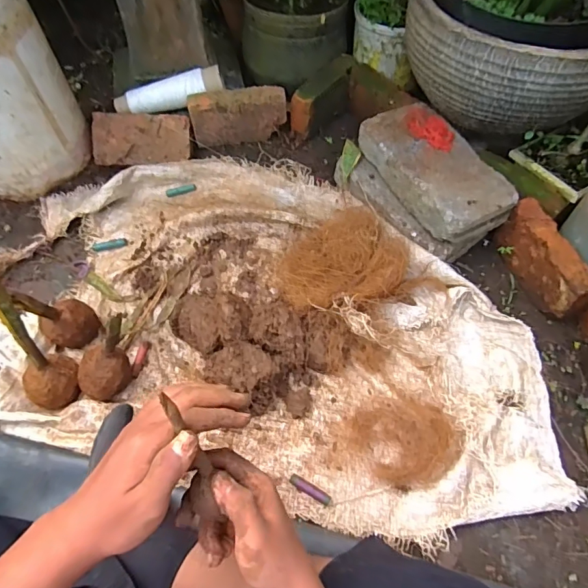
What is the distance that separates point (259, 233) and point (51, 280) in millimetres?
383

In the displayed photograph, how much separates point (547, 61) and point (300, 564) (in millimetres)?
699

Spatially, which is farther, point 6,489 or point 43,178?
point 43,178

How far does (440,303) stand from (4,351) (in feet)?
2.320

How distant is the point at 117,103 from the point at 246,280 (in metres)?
0.483

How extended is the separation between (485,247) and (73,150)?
83.1 centimetres

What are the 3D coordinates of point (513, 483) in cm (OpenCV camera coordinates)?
(29.4, 25.4, 58.7)

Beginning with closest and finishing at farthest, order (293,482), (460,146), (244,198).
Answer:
(293,482) → (460,146) → (244,198)

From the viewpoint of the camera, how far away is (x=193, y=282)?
30.80 inches

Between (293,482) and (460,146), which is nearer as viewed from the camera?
(293,482)

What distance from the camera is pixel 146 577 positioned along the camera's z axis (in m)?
0.506

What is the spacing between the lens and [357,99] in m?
0.965

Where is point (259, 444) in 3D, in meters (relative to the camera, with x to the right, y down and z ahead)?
(-0.048, 0.216, 0.645)

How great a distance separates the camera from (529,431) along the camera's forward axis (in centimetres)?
63.7

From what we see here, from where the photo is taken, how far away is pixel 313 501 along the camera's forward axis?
60.3 centimetres

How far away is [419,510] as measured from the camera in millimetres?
589

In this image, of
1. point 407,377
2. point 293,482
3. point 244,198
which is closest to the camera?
point 293,482

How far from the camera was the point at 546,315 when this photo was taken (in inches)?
29.06

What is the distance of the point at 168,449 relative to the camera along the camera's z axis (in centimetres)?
31.8

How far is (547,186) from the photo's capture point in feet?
2.484

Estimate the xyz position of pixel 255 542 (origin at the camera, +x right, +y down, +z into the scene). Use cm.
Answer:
(-2.8, 18.5, 33.5)

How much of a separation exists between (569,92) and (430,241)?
11.74 inches

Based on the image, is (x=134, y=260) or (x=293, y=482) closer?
(x=293, y=482)
